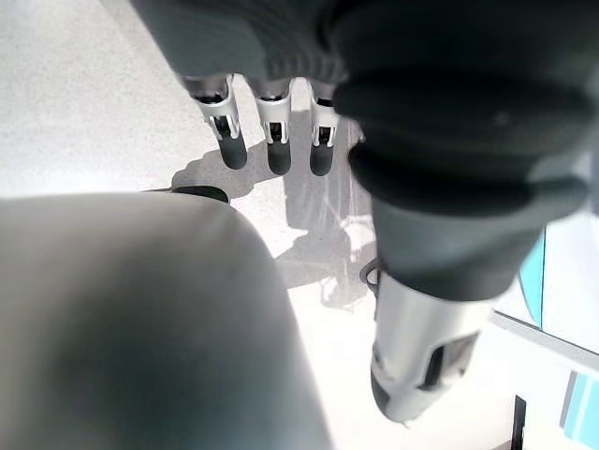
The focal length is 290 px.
Now determine: point (281, 247) or point (524, 430), which is farther from the camera? point (524, 430)
How far away from the viewer does point (88, 83) sit (cm)? 57.7
Looking at this photo, what's the depth of point (337, 352) (cm)? 83.8
